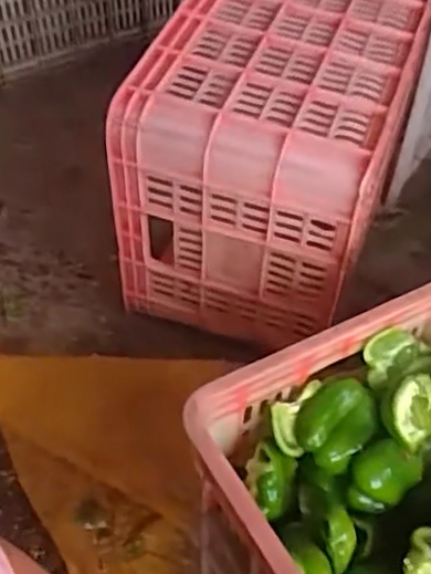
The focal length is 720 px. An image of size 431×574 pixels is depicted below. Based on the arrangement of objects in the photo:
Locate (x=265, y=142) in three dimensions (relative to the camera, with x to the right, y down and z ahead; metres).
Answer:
(0.050, -0.142, 0.726)

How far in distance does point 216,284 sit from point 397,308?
26.7 cm

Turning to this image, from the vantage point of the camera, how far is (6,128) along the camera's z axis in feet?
4.51

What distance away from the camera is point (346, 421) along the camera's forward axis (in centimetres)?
63.1

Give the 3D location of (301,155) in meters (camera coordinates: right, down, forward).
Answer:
(0.085, -0.129, 0.723)

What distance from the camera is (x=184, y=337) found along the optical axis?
3.084 ft

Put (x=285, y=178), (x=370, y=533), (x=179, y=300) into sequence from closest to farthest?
(x=370, y=533), (x=285, y=178), (x=179, y=300)

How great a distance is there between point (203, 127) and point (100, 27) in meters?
1.02

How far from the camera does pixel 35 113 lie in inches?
50.68

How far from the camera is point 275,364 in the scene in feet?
1.98

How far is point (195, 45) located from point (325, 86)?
15.0cm

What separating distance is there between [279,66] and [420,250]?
44.2cm

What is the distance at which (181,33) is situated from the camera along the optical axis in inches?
32.21

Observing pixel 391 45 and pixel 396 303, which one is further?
pixel 391 45

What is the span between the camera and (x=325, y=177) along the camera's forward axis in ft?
2.36

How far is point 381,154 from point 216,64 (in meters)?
0.21

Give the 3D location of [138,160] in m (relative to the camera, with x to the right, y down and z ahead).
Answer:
(-0.079, -0.130, 0.770)

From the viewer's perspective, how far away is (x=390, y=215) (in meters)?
1.13

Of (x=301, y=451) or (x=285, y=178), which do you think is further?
(x=285, y=178)

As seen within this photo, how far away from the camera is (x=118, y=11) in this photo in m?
1.58

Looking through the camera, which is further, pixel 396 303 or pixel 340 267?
pixel 340 267

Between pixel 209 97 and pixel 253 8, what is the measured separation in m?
0.16

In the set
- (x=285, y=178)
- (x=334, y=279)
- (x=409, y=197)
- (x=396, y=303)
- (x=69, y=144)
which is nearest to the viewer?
(x=396, y=303)
